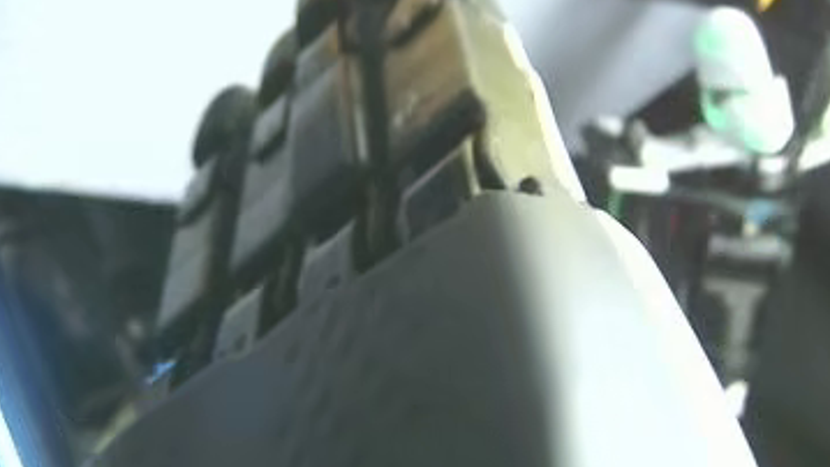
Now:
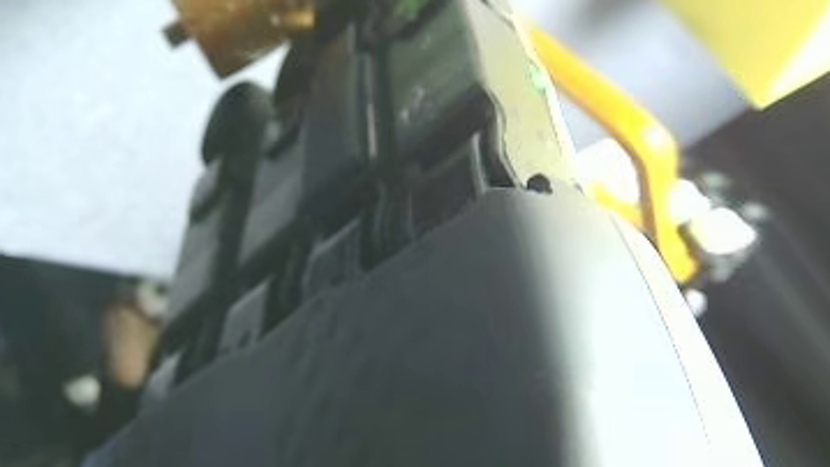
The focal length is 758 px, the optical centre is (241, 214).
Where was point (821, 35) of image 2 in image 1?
out of view
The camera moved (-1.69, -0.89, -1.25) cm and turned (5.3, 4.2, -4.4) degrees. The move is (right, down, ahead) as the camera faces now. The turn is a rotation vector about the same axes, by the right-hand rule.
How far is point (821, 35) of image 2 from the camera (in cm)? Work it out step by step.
In image 1: out of view, so can't triangulate
Depth by eye ≈ 35.2 cm
